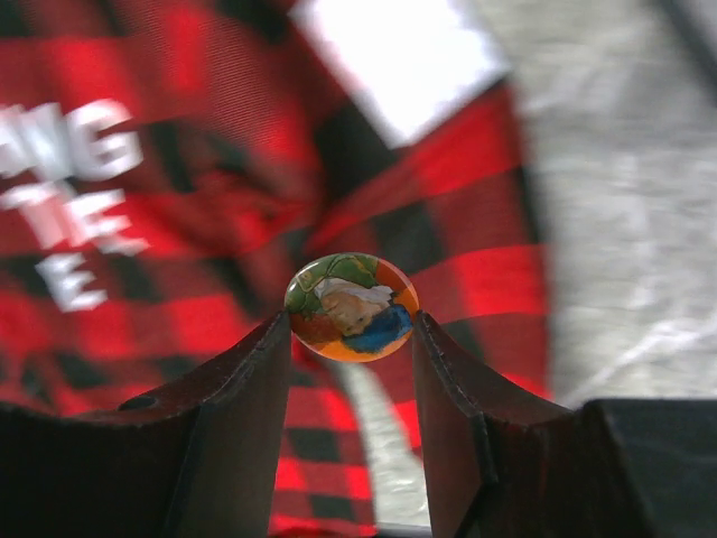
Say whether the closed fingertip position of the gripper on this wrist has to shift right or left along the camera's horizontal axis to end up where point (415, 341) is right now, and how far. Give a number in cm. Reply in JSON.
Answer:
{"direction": "right", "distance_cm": 2.0}

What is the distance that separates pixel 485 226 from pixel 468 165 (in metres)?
0.031

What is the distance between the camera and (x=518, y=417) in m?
0.063

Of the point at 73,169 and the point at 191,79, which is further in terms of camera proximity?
the point at 73,169

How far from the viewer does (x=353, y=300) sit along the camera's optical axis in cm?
13.9

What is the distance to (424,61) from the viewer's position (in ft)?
0.601

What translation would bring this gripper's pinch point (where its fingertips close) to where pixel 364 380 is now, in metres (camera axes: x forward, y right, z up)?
(0.135, 0.004, -0.055)

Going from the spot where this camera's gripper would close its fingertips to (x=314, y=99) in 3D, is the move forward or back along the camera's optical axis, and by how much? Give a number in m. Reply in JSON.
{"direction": "forward", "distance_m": 0.037}

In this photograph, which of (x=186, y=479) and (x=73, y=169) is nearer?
(x=186, y=479)

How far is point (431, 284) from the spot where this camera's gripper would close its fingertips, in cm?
9.2

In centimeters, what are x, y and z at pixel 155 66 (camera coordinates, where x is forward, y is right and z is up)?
(19.4, -9.4, 8.9)

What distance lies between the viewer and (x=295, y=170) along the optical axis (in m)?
0.189

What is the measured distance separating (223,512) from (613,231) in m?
0.202

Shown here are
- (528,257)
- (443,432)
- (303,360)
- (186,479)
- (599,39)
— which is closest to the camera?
(186,479)

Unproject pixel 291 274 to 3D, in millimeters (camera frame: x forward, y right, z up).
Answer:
(243, -41, -4)

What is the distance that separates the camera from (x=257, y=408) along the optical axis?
10.0 centimetres

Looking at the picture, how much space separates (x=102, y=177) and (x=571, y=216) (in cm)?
23.5

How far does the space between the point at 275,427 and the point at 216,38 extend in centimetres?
14.2

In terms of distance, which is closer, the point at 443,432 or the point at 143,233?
the point at 443,432

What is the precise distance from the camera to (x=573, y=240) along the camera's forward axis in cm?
21.3

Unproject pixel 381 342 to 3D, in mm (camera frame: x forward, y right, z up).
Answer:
(144, 5, -25)

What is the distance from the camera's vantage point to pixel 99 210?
230 mm

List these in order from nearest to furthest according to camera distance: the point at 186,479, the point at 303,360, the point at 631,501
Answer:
the point at 631,501
the point at 186,479
the point at 303,360

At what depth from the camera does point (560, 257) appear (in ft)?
0.716

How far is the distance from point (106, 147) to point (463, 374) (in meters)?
0.216

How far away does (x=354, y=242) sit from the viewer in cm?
22.7

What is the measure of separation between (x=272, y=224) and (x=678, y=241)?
0.197 meters
